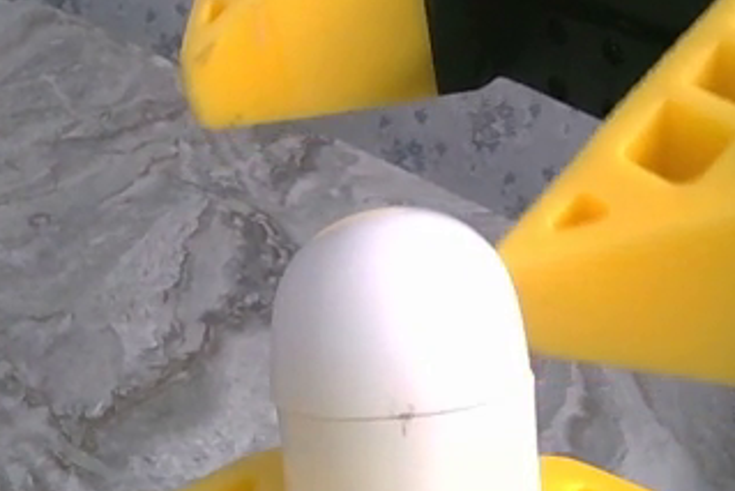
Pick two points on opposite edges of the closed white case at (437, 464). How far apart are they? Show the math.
True size ~ 2.0 cm
Edge pixels: (283, 472), (538, 459)
Size in pixels = sqrt((538 - 283)**2 + (472 - 459)**2) = 255 px
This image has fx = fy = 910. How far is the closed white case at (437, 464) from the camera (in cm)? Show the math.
Depth = focal length * true size / size in pixels = 910 * 2.0 / 255 = 7.1 cm
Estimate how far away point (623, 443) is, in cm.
52.4
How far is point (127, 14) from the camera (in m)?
0.829
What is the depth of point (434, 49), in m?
0.184
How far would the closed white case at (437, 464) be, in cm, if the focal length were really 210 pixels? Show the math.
Depth = focal length * true size / size in pixels = 210 * 2.0 / 255 = 1.6 cm
